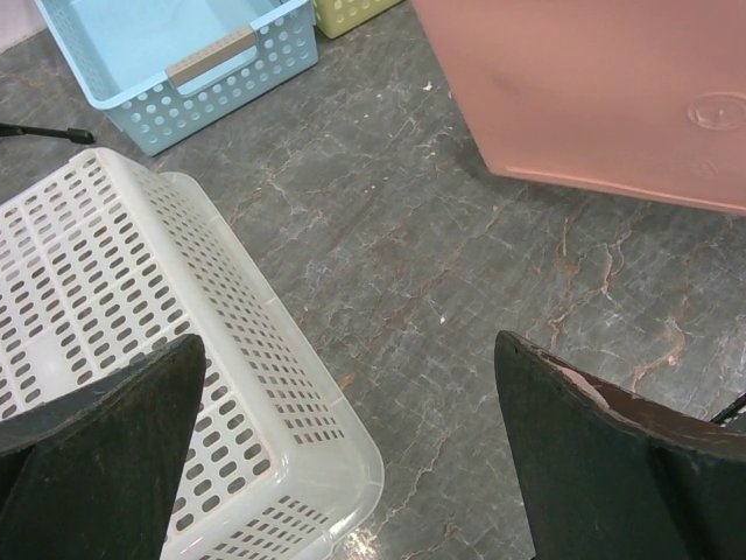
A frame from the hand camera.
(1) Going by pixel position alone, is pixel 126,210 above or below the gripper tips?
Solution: Above.
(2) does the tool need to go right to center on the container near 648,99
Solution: Yep.
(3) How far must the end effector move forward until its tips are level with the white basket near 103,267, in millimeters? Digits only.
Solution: 130
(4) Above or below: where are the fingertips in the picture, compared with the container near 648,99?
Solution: Below.
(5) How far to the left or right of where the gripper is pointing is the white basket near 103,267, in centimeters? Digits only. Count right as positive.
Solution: -15.6
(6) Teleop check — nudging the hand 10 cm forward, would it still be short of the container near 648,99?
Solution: Yep.
